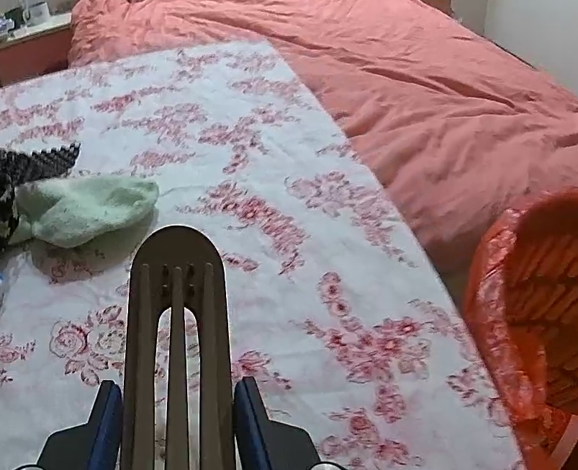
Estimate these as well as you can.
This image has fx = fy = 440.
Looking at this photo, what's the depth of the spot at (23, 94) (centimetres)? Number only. 35.8
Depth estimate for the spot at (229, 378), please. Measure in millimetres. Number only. 118
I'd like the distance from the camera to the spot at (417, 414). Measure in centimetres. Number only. 15.3
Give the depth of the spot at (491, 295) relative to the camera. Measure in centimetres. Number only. 20.6
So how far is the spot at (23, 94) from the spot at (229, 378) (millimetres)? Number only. 379
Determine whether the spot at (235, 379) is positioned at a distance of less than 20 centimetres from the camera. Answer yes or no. yes
